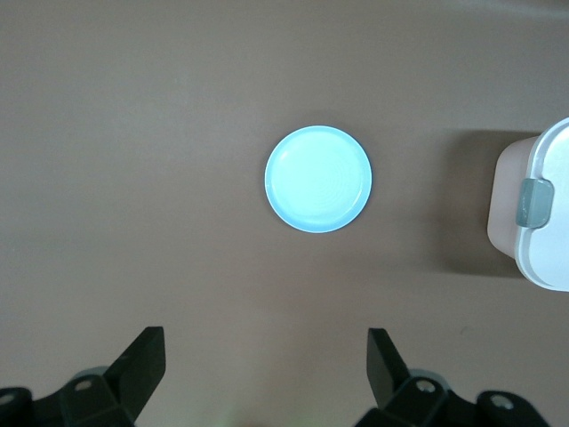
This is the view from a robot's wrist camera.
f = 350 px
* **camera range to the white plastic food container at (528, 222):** 0.46 m
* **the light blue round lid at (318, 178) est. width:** 0.19 m
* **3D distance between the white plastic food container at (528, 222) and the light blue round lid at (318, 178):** 0.32 m
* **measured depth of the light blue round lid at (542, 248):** 0.46 m
